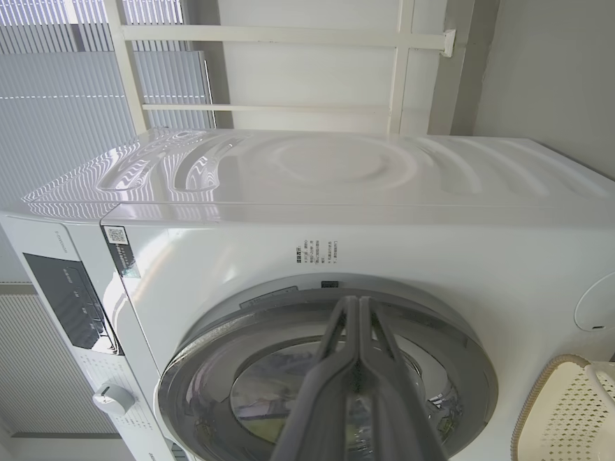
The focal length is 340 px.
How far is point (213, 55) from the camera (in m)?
0.926
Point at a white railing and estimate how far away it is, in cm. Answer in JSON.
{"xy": [406, 40], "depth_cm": 92.0}
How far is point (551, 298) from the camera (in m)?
0.416
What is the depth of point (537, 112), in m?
0.676
